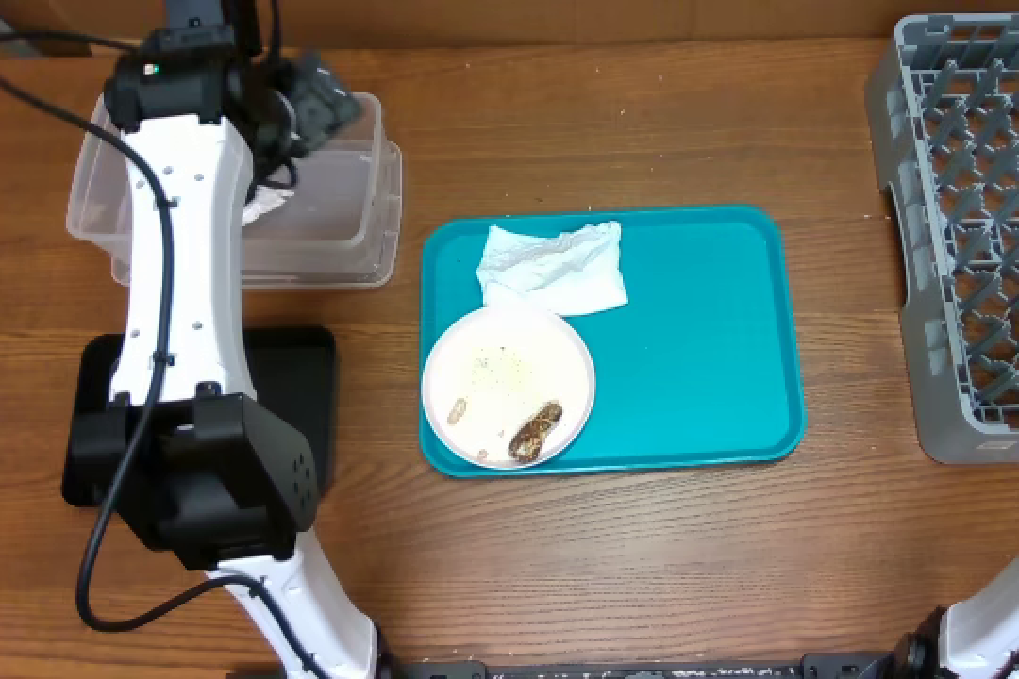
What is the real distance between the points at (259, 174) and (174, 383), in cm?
30.2
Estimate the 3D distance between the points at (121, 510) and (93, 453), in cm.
4.8
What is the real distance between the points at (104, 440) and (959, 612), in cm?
60.7
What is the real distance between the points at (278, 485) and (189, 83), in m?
0.250
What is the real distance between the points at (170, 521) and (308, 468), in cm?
8.2
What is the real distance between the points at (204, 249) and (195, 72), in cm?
12.0
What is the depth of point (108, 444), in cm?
44.6
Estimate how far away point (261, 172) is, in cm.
70.9
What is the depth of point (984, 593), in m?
0.647
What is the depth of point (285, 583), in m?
0.556
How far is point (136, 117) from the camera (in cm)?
51.4
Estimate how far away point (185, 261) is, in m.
0.483
